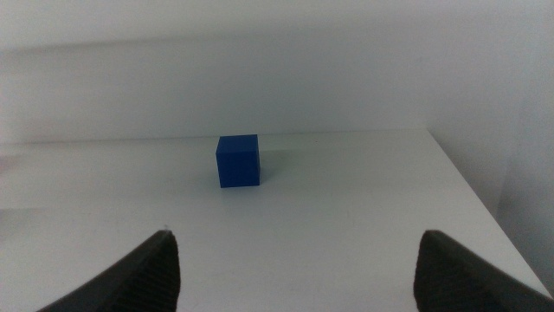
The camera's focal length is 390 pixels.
### Not the length, the width: how wide is the blue cube? Use a full sentence.
Measured across, the blue cube comes to 51 millimetres.

### What depth would a depth sensor at the camera report for the blue cube? Use a full sentence.
From the lens, the blue cube is about 484 millimetres away.

